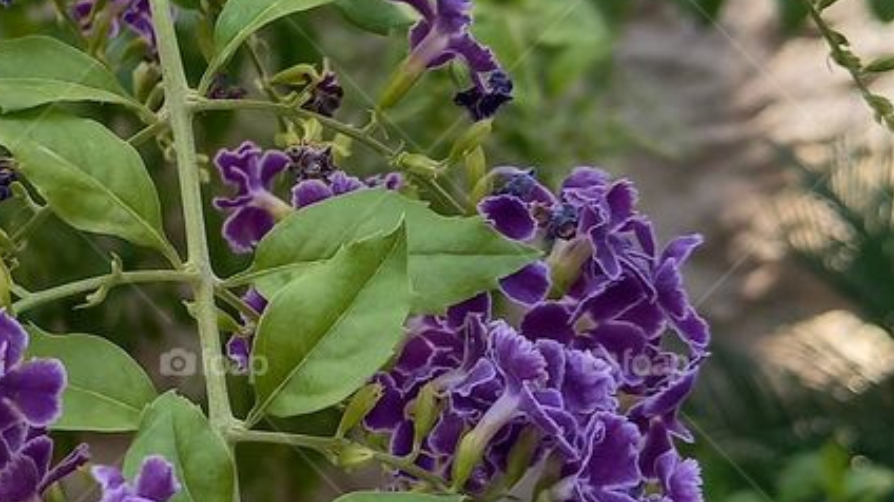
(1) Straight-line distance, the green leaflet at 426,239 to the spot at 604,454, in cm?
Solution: 3.1 cm
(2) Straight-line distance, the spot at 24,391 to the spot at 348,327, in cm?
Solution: 3.3 cm
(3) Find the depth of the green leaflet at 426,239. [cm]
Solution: 32.0 cm
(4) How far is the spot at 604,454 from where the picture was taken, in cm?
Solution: 30.8 cm
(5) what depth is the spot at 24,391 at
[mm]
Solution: 301 mm
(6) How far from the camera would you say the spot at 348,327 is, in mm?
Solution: 299 mm
